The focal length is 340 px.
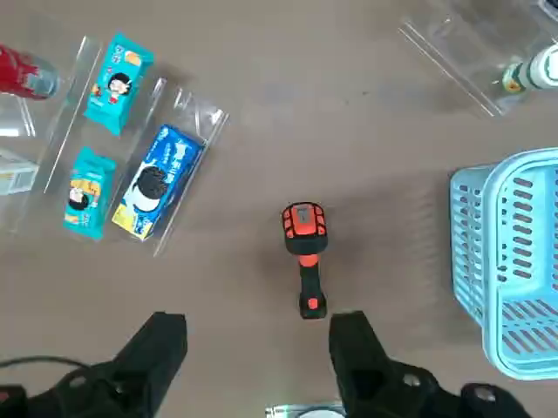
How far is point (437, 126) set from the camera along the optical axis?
57.9 centimetres

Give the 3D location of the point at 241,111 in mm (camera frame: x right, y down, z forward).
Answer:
(-70, -173, 578)

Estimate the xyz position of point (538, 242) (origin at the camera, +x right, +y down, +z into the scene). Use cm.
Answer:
(47.4, 5.5, 61.7)

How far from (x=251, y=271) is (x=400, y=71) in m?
0.438

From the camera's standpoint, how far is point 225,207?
61.4 cm

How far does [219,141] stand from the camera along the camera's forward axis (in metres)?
0.589

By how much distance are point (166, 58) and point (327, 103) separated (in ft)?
0.921

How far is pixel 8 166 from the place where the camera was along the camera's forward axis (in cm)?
40.7

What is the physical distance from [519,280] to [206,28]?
72.4 cm

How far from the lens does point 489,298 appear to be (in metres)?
0.458

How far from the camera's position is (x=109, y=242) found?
2.068ft

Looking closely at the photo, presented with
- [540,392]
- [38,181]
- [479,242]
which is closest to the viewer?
[479,242]

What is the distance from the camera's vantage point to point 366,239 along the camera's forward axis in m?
0.623

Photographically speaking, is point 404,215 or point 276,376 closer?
point 404,215

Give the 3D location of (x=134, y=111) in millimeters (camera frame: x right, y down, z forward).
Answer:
(-253, -174, 578)

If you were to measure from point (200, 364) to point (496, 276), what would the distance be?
557 mm

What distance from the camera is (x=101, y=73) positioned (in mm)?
448

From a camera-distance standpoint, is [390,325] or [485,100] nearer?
[485,100]

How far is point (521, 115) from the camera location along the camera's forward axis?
0.573 metres

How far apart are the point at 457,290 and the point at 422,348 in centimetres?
14.4

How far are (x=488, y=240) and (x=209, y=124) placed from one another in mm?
463

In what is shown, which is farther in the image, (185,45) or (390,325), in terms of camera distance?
(390,325)

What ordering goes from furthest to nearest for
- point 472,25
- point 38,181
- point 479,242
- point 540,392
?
1. point 540,392
2. point 38,181
3. point 472,25
4. point 479,242
